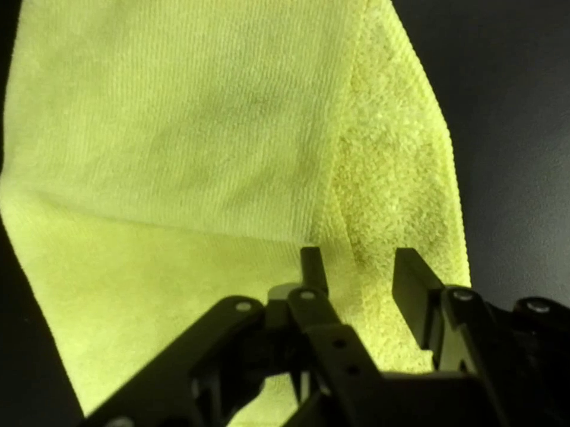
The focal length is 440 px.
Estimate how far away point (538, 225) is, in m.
0.172
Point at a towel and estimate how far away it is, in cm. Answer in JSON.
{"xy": [227, 138], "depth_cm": 16.7}
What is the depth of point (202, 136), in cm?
16.8
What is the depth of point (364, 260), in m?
0.178
